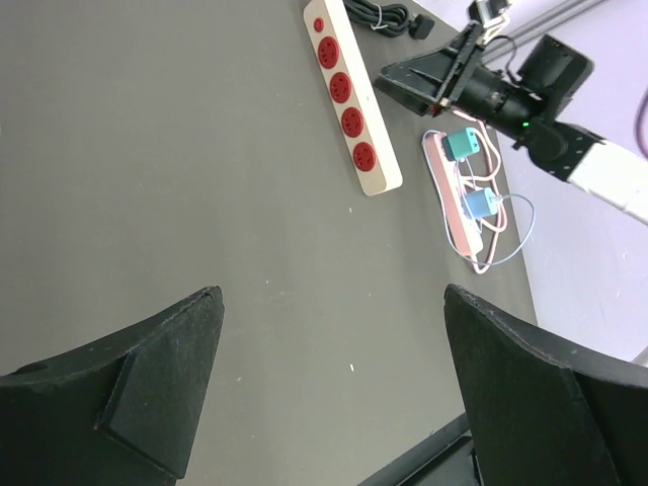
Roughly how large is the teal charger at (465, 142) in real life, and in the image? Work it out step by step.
Physical size: about 5.2 cm
Edge pixels: (444, 151), (477, 138)
Size in the image = sqrt((477 - 444)^2 + (151 - 138)^2) = 35 px
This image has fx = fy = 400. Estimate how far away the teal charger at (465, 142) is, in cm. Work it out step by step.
Distance = focal length * physical size / size in the image = 400 * 5.2 / 35 = 59.4 cm
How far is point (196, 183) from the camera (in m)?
0.354
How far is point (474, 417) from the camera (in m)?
0.116
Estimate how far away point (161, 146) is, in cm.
33.8
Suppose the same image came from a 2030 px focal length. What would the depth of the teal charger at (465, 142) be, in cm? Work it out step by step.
Distance = focal length * physical size / size in the image = 2030 * 5.2 / 35 = 301.6 cm
